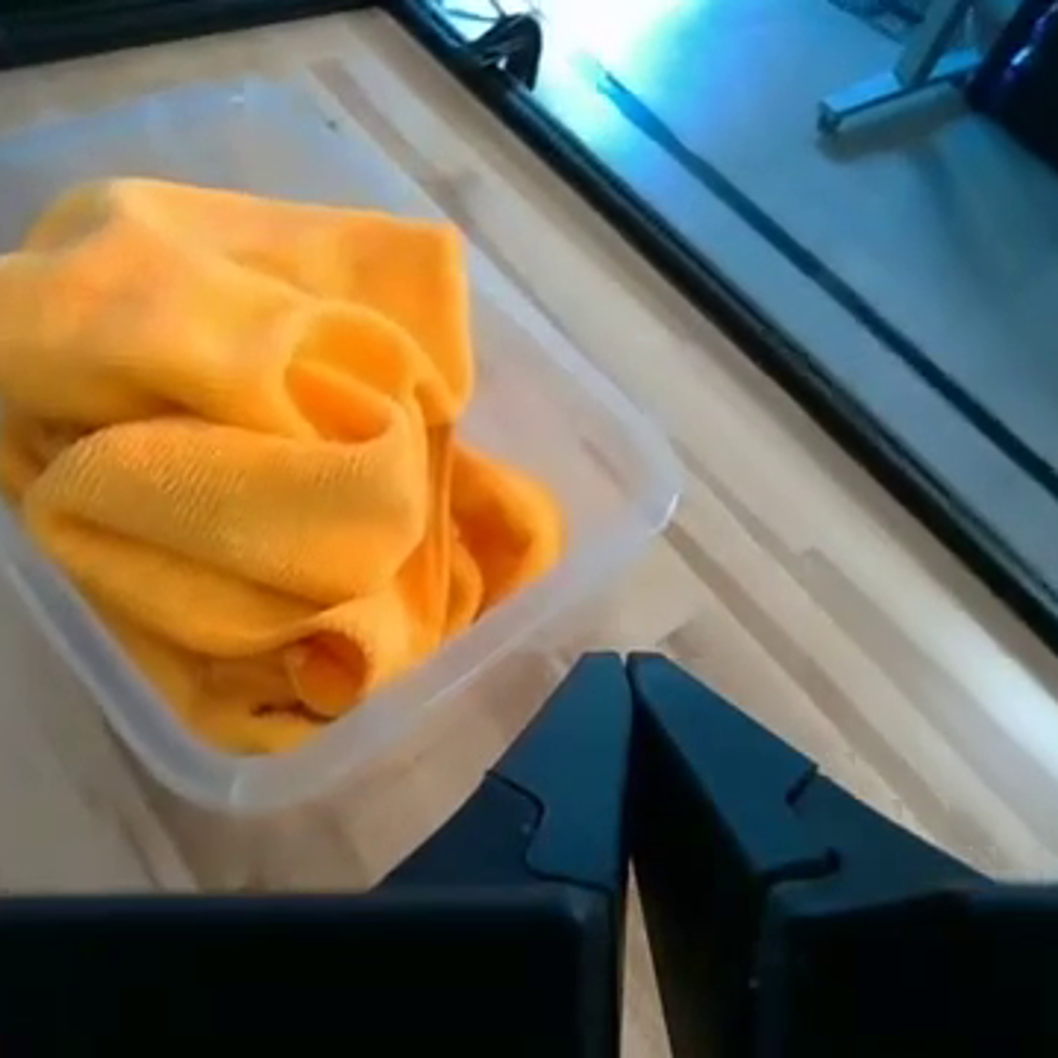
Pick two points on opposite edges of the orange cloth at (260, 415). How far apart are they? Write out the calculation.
Real size ≈ 15.5 cm
Endpoints: (53, 557), (463, 276)
Size in the image = √((463 − 53)² + (557 − 276)²) = 497 px
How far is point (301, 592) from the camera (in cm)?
25.9
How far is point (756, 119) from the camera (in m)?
2.463
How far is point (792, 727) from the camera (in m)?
0.446
